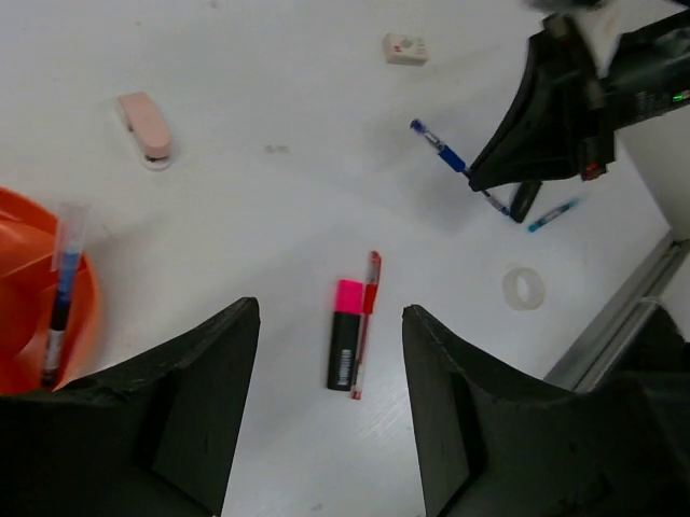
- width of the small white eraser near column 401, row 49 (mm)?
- 37 millimetres.
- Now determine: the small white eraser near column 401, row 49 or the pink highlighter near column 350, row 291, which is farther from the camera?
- The small white eraser.
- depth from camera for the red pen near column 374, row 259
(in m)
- 0.444 metres.
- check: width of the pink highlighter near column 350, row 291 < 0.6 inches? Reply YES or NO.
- NO.
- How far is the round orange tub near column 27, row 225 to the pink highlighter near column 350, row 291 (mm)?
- 267 millimetres.
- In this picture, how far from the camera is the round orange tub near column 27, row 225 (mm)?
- 305 millimetres.
